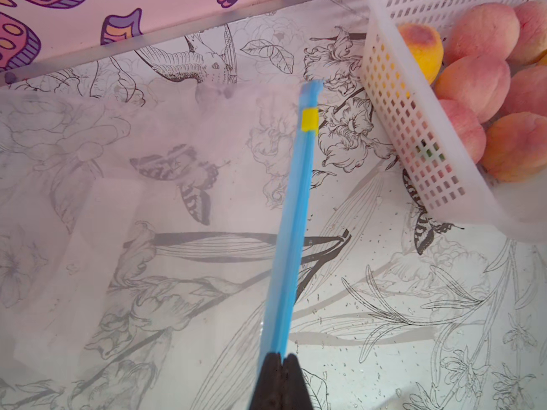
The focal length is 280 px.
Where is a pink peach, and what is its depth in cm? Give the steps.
Position in the image: (473, 82)
Edges: (449, 66), (504, 98)
Size in the image = sqrt((504 - 449)^2 + (98 - 66)^2) = 64 px
Actual size: about 6.4 cm
Distance from the camera = focal length * actual size / size in the image = 280 * 6.4 / 64 = 28.0 cm
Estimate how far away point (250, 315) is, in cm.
25.6
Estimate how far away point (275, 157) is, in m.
0.303
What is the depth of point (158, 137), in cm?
28.7
